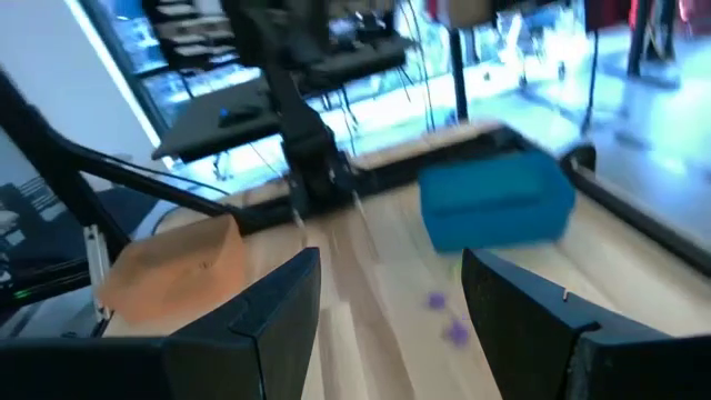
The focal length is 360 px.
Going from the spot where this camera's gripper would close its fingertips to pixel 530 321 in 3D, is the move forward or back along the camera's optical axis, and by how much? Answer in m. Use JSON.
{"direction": "back", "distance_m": 0.038}

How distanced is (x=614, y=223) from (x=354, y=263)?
0.344 meters

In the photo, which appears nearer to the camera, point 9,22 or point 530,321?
point 530,321

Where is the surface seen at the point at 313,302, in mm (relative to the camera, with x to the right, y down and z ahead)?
(-13, 27, 94)

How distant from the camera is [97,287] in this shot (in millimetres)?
494

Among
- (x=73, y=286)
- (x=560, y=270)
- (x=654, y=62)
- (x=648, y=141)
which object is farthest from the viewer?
(x=654, y=62)

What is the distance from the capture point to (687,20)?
3.057 m

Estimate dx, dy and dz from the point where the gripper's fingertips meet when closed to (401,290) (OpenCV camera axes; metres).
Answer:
(0.039, 0.096, 0.345)

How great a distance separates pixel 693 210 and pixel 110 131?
3904 mm

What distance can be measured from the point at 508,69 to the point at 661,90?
121.7 centimetres

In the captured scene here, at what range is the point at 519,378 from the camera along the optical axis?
75 millimetres

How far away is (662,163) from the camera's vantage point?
186.4 centimetres

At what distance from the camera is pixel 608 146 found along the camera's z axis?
6.906 feet

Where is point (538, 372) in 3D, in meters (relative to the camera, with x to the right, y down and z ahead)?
(0.034, 0.033, 0.069)

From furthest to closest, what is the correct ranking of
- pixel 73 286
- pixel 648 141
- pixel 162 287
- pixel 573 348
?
pixel 648 141
pixel 73 286
pixel 162 287
pixel 573 348

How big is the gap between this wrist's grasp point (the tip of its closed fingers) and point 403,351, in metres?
0.311

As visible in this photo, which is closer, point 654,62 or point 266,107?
point 266,107

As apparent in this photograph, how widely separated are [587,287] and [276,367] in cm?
42.5

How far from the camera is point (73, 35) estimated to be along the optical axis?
8.966 ft

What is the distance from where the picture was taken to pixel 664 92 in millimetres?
2467

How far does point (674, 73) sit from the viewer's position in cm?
263.7

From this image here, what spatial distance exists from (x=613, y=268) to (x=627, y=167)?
1898mm

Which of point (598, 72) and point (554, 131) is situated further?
point (598, 72)

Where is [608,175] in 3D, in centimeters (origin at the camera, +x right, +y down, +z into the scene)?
(130.0, -13.0, 189.5)

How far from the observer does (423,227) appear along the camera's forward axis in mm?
547

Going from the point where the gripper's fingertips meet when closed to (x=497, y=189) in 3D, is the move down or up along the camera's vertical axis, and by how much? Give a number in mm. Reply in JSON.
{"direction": "up", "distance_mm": 34}
